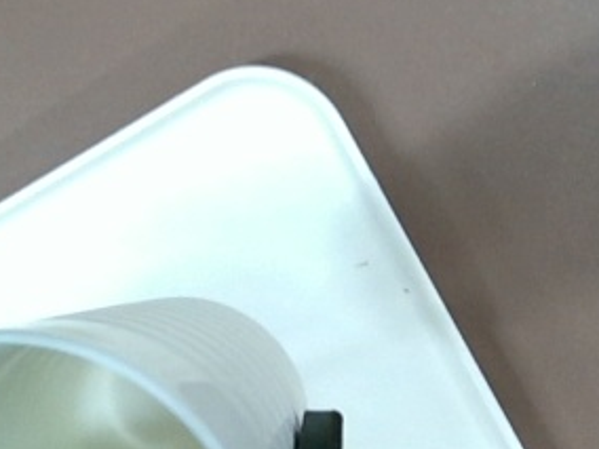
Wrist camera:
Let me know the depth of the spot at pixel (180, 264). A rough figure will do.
Around 29 centimeters

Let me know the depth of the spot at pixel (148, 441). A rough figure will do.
Around 19 centimeters

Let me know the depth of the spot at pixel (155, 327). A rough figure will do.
Around 14 centimeters

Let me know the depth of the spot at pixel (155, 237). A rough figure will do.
Around 29 centimeters

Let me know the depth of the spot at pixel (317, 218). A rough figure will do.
Around 28 centimeters

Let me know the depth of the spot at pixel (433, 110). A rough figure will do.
Around 26 centimeters

